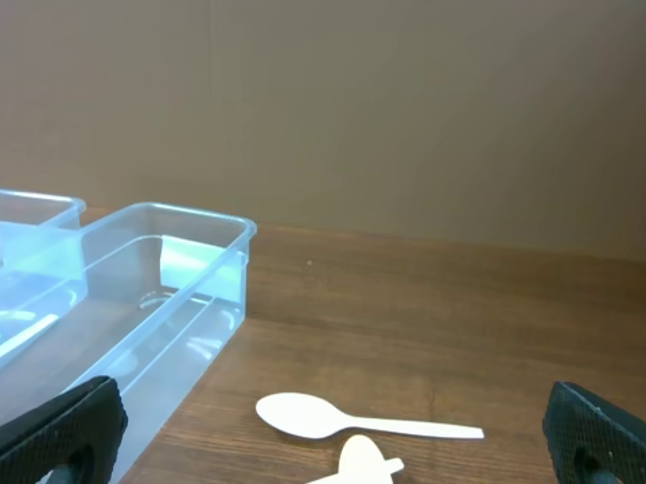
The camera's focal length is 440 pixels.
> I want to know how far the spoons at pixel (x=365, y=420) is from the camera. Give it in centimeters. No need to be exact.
About 32 centimeters
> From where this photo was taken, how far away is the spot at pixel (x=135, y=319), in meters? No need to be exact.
About 0.42 meters
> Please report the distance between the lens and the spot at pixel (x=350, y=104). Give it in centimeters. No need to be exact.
About 56 centimeters
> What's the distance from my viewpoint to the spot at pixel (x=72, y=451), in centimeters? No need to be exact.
About 8 centimeters
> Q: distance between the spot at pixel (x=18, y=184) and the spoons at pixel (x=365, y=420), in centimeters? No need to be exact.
About 63 centimeters
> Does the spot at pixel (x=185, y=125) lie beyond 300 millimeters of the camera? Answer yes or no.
Yes
